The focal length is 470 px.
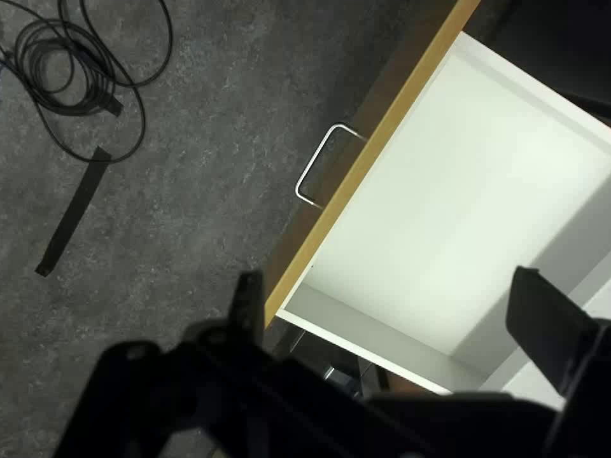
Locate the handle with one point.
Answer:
(310, 163)

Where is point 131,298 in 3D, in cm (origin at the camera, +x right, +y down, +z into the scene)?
(-57.7, 22.9, 153.4)

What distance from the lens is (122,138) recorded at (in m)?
1.326

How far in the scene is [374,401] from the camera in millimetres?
98

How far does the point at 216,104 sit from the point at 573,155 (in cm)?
94.2

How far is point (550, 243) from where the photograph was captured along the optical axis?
64.2cm

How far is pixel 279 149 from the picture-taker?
4.386ft

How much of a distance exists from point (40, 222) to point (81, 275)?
0.681 feet

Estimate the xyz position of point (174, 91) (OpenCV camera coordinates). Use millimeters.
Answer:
(-361, -377, 1274)

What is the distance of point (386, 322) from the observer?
703mm

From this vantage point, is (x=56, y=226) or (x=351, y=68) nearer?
(x=351, y=68)

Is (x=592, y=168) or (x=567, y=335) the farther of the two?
(x=592, y=168)

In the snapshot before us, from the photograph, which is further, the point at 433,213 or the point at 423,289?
the point at 423,289

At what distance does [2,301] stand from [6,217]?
1.036ft

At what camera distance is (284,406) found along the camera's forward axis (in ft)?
0.278

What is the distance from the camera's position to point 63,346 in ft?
5.308

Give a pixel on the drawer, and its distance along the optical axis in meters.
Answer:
[372, 149], 0.490 meters

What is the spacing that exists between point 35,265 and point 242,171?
2.488 feet

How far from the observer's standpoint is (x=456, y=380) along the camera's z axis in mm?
684
